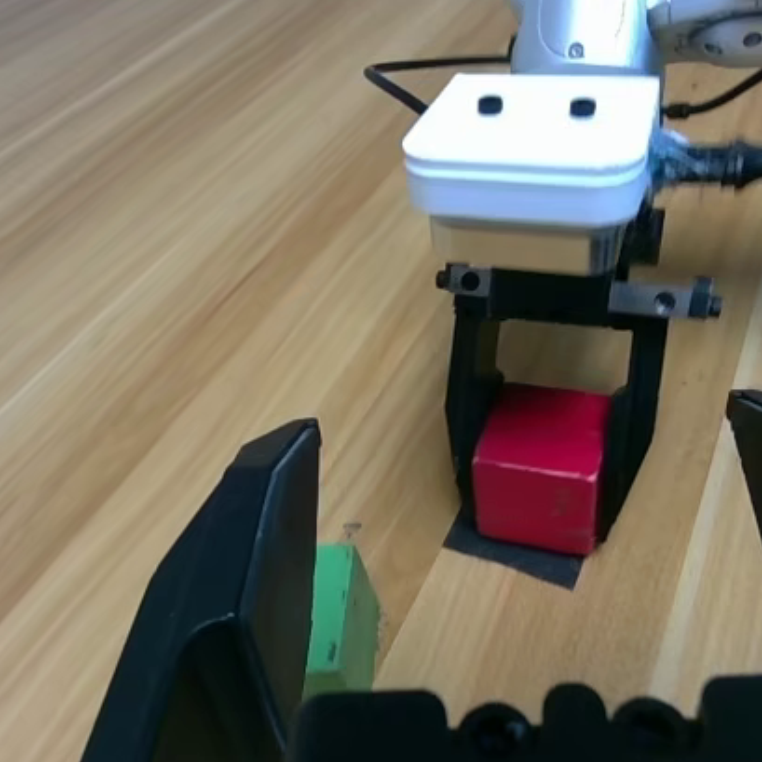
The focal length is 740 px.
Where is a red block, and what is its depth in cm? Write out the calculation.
Location: (537, 461)
Opposite edges: (530, 544), (545, 388)
Apparent size = √((545 - 530)² + (544 - 388)²) = 157 px
Actual size ≈ 5.4 cm
Depth = focal length · actual size / apparent size = 740 · 5.4 / 157 = 25.5 cm
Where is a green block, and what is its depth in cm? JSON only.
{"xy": [343, 649], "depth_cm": 19.9}
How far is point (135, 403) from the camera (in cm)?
32.6
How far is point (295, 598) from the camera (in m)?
0.100
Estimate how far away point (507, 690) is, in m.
0.229
